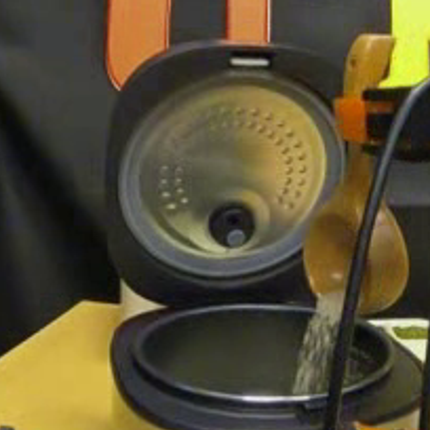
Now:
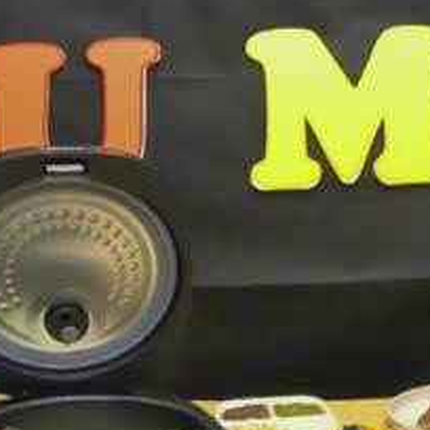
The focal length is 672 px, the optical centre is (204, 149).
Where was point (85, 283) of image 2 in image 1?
[253, 185]
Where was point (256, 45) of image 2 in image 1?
out of view
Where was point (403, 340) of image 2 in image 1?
out of view
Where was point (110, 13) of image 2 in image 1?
out of view
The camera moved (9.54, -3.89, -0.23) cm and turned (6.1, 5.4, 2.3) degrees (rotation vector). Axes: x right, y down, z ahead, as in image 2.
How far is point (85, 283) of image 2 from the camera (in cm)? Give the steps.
Match in image 1: (253, 185)
Lens distortion: too large to triangulate
Depth by eye ~ 59.7 cm
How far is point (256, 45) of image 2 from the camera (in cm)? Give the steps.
Match in image 1: out of view, so can't triangulate
Depth by eye ~ 105.6 cm
